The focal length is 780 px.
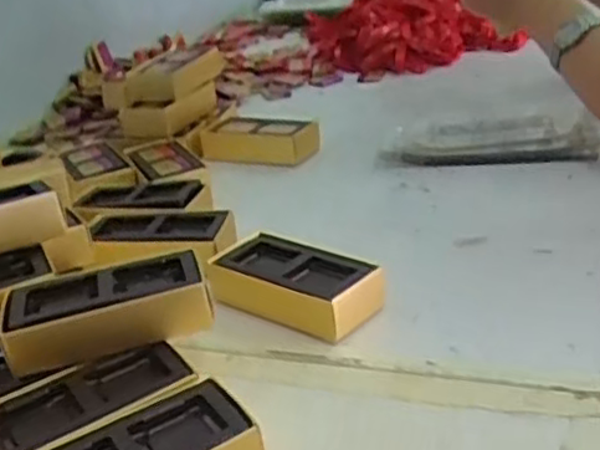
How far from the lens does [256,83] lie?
108.2 cm

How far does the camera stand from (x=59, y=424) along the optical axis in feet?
1.357

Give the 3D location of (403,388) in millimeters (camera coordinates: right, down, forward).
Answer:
(59, 94, 446)

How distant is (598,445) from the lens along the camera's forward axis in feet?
1.254

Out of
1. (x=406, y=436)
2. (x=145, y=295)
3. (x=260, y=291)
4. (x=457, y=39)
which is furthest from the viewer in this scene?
(x=457, y=39)

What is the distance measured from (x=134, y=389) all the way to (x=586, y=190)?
42.4 cm

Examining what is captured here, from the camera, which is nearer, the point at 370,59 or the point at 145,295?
the point at 145,295

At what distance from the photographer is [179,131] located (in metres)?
0.851

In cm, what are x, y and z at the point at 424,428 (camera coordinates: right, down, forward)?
(6.6, 10.8, 41.3)

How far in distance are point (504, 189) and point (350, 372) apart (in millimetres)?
284

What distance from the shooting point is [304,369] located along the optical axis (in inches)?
18.78

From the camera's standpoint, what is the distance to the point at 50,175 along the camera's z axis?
23.86 inches

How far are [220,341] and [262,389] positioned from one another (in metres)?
0.067

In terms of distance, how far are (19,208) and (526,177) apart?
43.0 cm

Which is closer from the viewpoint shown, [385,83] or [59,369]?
[59,369]

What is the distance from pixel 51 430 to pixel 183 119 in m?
0.503

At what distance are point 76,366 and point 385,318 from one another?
0.641 ft

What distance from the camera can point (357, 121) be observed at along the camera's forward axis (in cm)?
90.3

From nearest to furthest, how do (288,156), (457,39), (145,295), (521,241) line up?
(145,295) → (521,241) → (288,156) → (457,39)

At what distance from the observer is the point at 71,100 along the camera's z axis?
3.437 feet

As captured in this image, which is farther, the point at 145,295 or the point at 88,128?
the point at 88,128

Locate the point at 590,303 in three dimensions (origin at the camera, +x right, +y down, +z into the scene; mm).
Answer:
(192, 52, 508)

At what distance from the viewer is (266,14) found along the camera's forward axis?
4.919ft
